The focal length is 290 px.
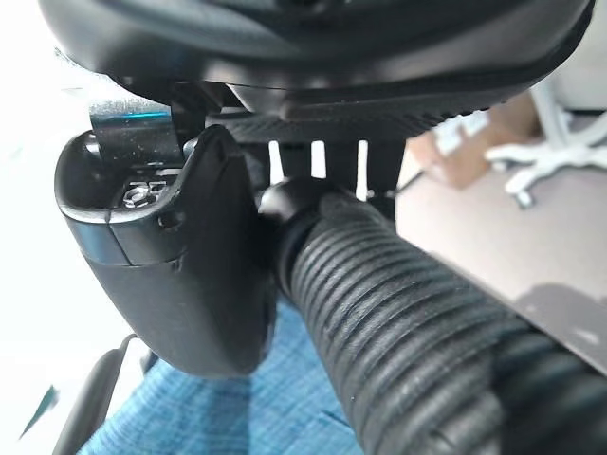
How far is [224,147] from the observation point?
0.063 metres

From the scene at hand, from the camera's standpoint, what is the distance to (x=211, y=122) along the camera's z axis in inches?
3.01

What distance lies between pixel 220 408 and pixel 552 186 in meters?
1.285

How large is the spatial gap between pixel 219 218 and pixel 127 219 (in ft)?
0.057

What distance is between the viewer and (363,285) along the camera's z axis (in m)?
0.063

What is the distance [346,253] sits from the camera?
70 mm

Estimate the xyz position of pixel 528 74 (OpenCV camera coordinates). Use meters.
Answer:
(0.045, -0.032, 0.057)

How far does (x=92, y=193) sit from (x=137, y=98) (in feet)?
0.066

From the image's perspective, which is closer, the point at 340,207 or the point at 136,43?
the point at 136,43

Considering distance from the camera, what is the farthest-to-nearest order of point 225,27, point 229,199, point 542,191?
point 542,191 > point 229,199 > point 225,27

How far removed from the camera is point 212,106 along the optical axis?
0.067 meters

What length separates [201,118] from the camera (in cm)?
6.1

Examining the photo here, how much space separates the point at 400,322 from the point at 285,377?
81 millimetres

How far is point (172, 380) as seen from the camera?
4.31 inches

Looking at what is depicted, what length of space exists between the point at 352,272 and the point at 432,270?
0.67 inches

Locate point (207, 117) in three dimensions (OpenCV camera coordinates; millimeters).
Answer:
(-23, -29, 69)

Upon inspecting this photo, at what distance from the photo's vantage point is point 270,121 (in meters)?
0.078

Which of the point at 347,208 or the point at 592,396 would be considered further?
the point at 347,208

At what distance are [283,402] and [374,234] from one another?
9.2 centimetres

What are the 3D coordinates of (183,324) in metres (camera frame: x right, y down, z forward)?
(-0.028, 0.020, 0.067)

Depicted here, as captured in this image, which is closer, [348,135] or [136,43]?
[136,43]

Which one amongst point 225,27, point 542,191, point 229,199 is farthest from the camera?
point 542,191

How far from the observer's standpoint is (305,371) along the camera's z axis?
118 mm
